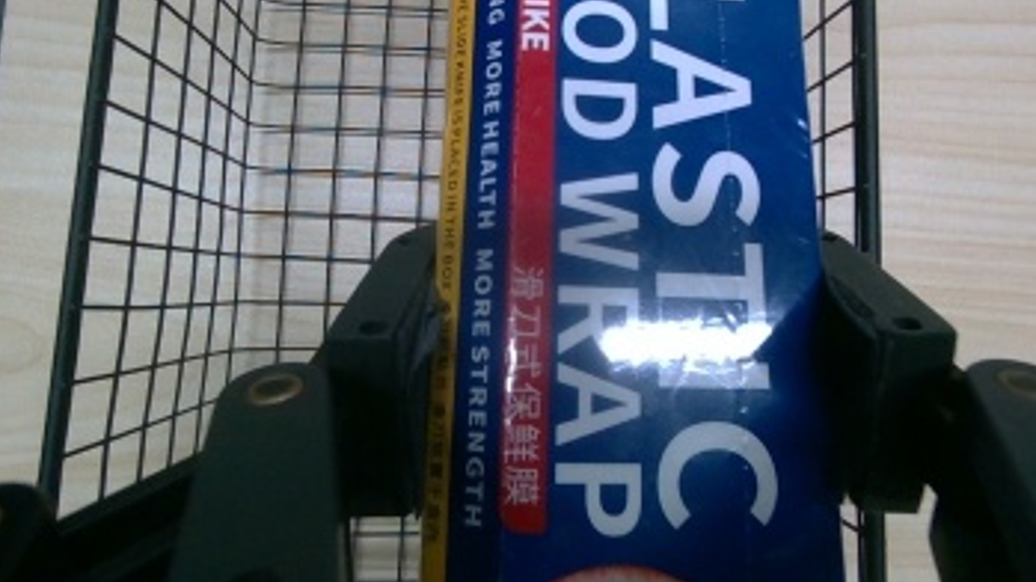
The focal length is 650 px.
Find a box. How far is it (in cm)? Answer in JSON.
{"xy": [630, 458], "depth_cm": 7.7}
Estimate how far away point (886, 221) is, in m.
0.21
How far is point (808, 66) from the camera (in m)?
0.21
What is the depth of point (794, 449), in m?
0.08
